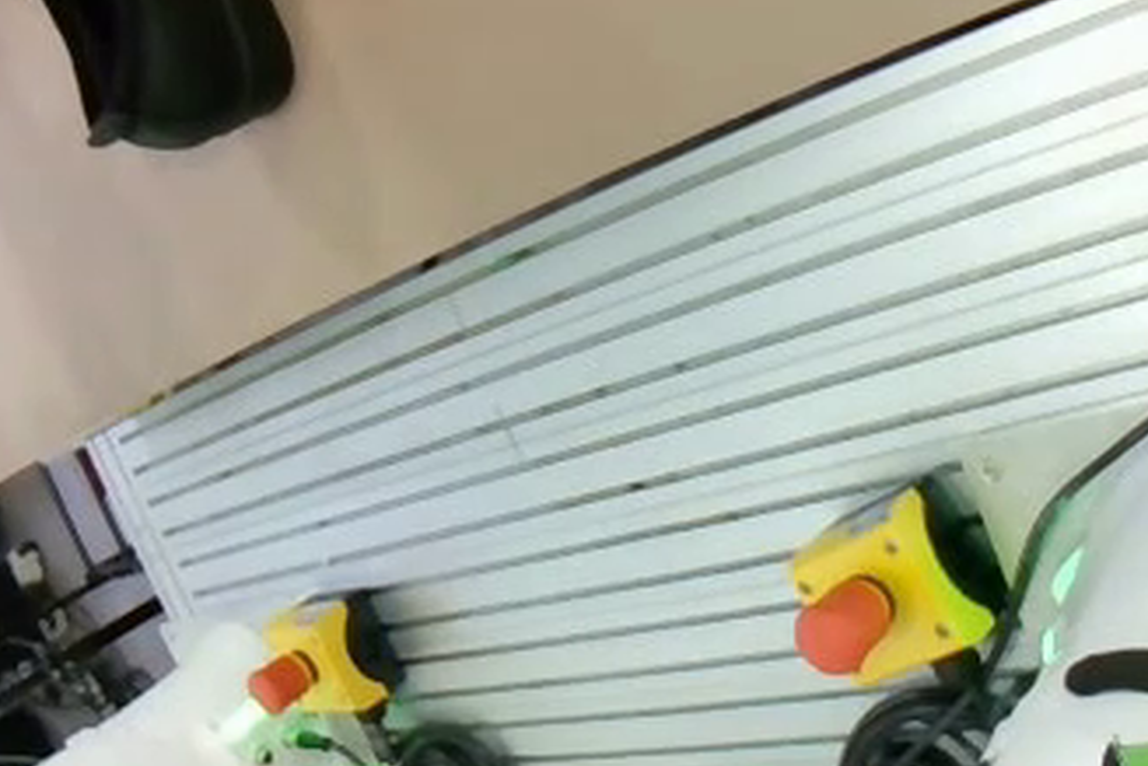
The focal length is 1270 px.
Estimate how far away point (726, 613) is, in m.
0.746
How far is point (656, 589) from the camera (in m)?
0.767
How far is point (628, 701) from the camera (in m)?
0.822
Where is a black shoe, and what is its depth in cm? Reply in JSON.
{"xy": [173, 33], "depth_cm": 49.6}
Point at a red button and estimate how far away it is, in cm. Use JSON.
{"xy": [852, 617], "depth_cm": 58.4}
